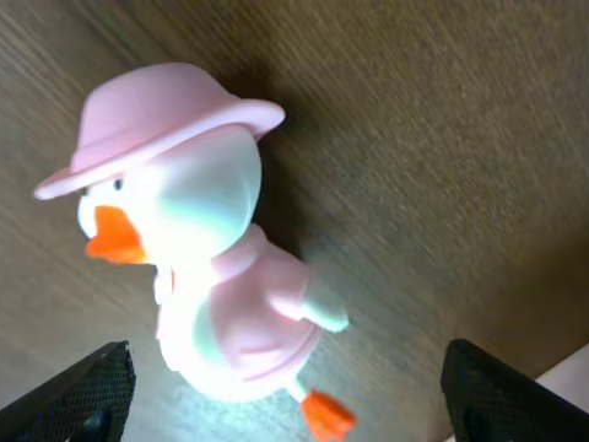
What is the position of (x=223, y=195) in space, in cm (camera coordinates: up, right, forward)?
(0.7, -1.8, 10.3)

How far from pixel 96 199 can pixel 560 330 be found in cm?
21.7

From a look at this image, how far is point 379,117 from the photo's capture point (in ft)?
0.478

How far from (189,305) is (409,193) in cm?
9.4

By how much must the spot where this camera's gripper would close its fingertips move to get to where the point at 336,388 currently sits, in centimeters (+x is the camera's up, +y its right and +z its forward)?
(-4.6, 2.2, 9.5)

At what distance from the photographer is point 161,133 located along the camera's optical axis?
0.096 m

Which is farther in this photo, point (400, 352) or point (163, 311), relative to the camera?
point (400, 352)

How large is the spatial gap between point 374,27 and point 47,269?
145 millimetres

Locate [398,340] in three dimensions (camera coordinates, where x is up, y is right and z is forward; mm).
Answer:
(-56, 48, 185)

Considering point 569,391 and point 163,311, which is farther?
point 569,391

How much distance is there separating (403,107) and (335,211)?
0.150 ft

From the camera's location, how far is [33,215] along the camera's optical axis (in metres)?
0.138

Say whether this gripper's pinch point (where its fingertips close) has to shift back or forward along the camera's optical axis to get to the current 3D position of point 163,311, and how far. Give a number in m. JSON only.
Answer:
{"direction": "forward", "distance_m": 0.026}

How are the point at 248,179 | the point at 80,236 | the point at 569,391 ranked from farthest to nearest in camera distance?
the point at 569,391, the point at 80,236, the point at 248,179

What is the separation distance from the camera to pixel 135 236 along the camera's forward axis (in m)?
0.099

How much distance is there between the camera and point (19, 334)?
6.03 inches

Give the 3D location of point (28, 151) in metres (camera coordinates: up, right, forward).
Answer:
(0.023, -0.088, 0.130)

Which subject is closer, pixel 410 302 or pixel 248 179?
pixel 248 179

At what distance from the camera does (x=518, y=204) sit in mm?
169

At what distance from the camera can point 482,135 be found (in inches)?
6.11

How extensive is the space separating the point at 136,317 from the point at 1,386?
6.4 cm

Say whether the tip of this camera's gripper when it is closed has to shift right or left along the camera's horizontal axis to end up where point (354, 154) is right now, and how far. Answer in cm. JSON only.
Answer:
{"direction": "right", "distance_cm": 2.4}

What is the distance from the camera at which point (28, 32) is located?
4.67 inches

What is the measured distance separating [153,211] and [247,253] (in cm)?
3.3

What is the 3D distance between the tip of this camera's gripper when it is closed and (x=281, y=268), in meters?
0.035

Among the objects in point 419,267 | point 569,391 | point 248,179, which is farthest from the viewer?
point 569,391

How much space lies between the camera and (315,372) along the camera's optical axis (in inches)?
7.24
